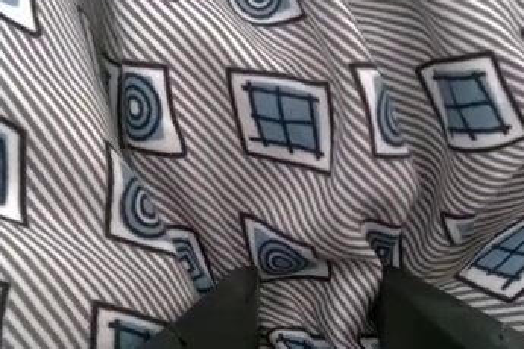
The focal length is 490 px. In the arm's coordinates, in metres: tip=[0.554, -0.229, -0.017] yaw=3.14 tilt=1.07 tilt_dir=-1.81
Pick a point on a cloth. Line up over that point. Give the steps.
Cloth: at (283, 116)
Where the gripper would land: (316, 281)
Offset right in the picture: about -0.016 m
Offset up in the picture: about 0.029 m
Picture right, in the arm's axes = (cos(yaw), sin(yaw)) = (cos(3.14), sin(3.14)) = (-1.000, 0.002)
Picture up, in the arm's axes = (-sin(yaw), cos(yaw)) = (-0.002, -1.000)
Move = offset right * picture right + offset up * picture up = -0.016 * (-1.000, 0.002) + 0.029 * (-0.002, -1.000) = (0.016, -0.029) m
Goal = tip + move = (0.554, -0.229) + (0.016, -0.029) = (0.570, -0.258) m
Length of the move = sqrt(0.016^2 + (-0.029)^2) = 0.033 m
Already lined up (within 0.02 m)? 0.033 >= 0.02, so no
